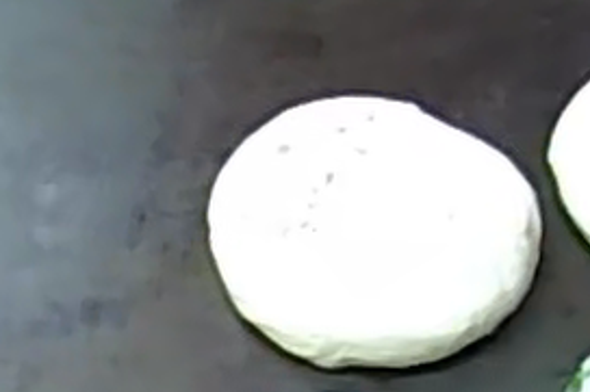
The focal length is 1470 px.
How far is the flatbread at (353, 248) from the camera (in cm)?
52.6
